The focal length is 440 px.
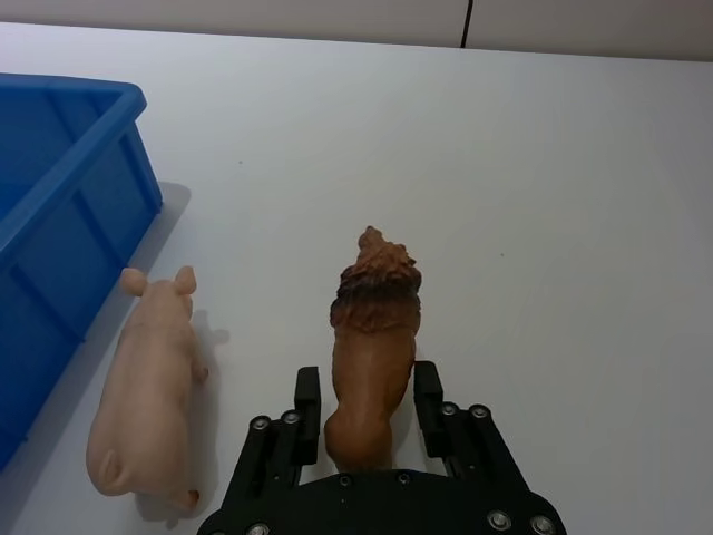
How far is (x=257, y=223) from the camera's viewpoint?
27.0 centimetres

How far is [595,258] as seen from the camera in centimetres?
25.4

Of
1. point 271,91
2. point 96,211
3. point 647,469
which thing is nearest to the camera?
point 647,469

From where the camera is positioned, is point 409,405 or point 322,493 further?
point 409,405

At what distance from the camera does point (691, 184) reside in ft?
0.989

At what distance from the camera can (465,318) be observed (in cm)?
22.5

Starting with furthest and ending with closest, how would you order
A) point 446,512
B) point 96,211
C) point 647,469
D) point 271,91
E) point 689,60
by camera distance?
point 689,60
point 271,91
point 96,211
point 647,469
point 446,512

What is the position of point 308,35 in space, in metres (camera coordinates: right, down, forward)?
(-0.048, -0.241, 0.452)

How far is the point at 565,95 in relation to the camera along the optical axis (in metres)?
0.378

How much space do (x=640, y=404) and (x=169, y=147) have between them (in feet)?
1.074

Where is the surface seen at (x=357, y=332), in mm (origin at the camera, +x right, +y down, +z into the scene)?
(1, 23, 155)

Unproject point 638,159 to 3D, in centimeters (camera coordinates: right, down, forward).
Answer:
(20.9, -7.9, 32.0)

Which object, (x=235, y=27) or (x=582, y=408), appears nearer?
(x=582, y=408)

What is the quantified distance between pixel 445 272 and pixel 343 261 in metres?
0.057

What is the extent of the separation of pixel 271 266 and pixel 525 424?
15.0 centimetres

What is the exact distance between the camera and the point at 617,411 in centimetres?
19.2

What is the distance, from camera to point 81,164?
18.8 cm

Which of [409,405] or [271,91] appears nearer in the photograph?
[409,405]

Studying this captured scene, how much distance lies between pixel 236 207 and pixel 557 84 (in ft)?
1.010

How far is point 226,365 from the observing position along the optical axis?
20.5cm

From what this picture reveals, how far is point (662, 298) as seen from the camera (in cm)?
23.5

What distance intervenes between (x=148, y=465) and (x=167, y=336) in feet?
0.149

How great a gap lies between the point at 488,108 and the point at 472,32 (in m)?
0.126
